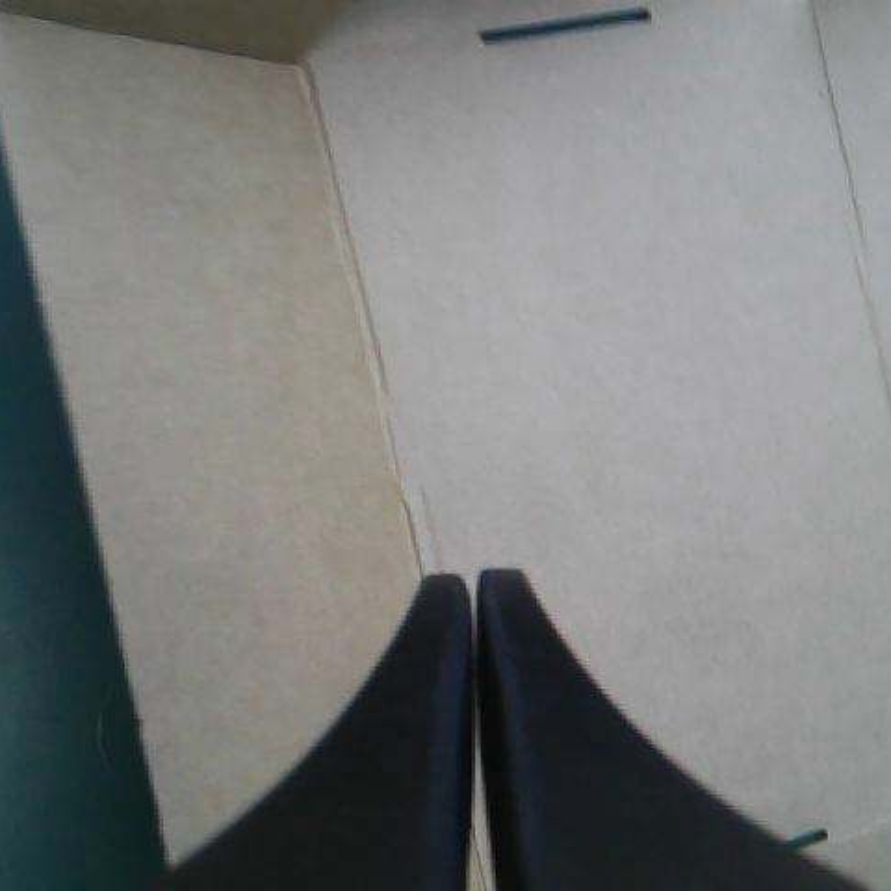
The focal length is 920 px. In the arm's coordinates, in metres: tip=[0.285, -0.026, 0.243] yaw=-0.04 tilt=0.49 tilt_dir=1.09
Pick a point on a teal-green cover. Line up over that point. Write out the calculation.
Teal-green cover: at (12, 769)
Where the gripper would land: (351, 545)
Error right in the image ≈ -0.096 m
Error up in the image ≈ -0.059 m
Image right, in the arm's axes = (cos(yaw), sin(yaw)) = (cos(-0.04), sin(-0.04)) = (0.999, -0.040)
Image up, in the arm's axes = (-sin(yaw), cos(yaw)) = (0.040, 0.999)
Move = error right · image right + error up · image up = -0.096 · (0.999, -0.040) + (-0.059) · (0.040, 0.999) = (-0.098, -0.055) m
Goal = tip + move = (0.285, -0.026) + (-0.098, -0.055) = (0.187, -0.081) m
Distance to move = √((-0.098)² + (-0.055)²) = 0.112 m
Lined up before moving (within 0.02 m)? 0.112 ≥ 0.02, so no
